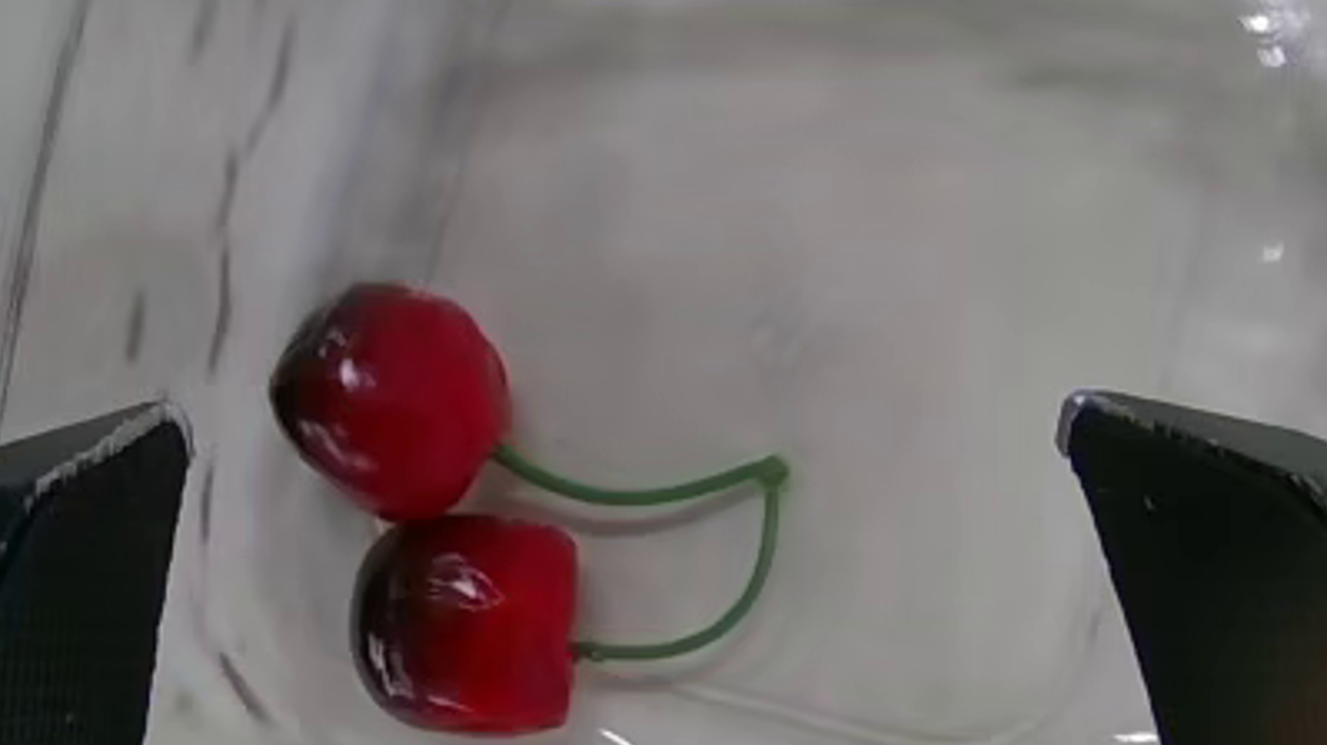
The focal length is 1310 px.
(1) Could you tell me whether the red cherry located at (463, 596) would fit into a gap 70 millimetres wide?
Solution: yes
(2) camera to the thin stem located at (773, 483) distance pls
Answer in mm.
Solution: About 183 millimetres from the camera.
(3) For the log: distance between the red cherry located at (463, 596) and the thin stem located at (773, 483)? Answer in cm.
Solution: approx 4.8 centimetres
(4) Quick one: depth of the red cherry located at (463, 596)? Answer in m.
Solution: The camera is 0.165 metres from the red cherry located at (463, 596).
